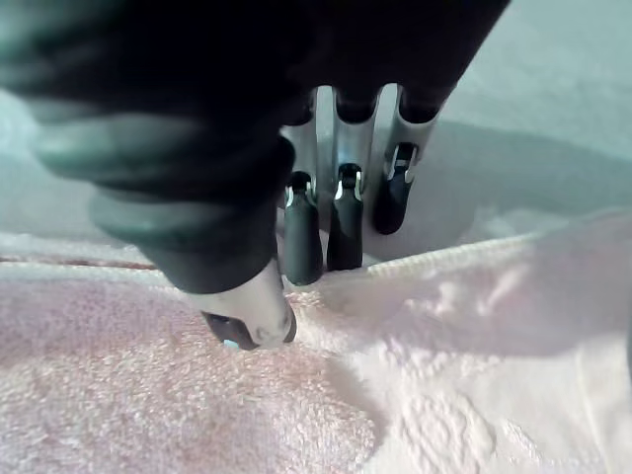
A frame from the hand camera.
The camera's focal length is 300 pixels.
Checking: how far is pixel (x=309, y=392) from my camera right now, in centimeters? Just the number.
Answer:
11.9
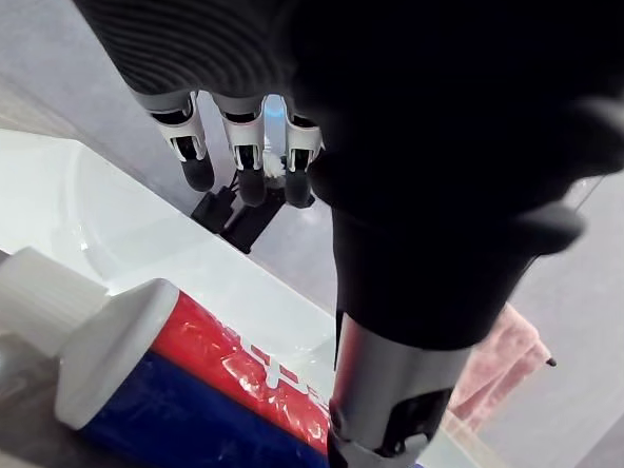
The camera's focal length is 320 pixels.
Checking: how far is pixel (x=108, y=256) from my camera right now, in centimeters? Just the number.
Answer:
31.8
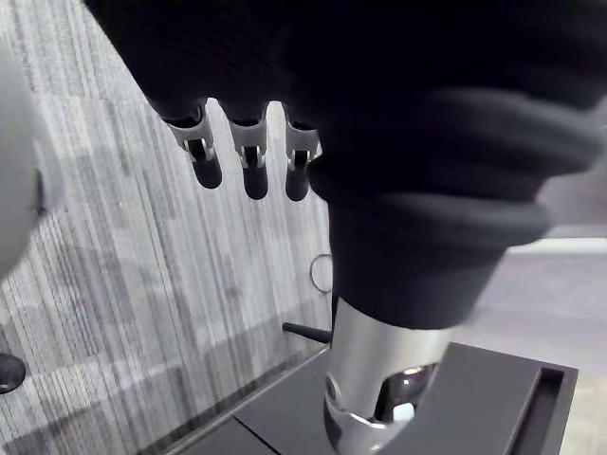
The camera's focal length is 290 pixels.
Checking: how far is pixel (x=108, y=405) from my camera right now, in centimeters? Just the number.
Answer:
55.7
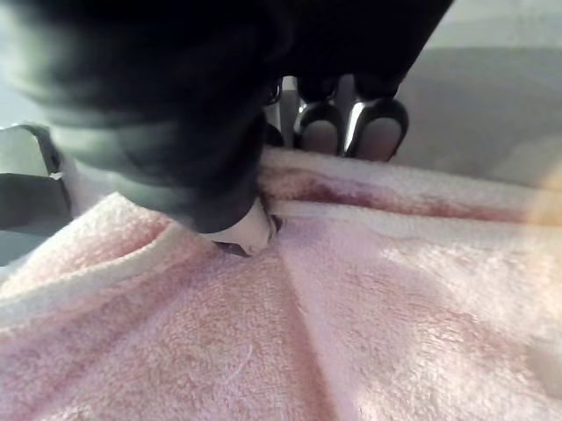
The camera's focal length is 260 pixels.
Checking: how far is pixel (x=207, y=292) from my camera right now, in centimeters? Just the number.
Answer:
9.5
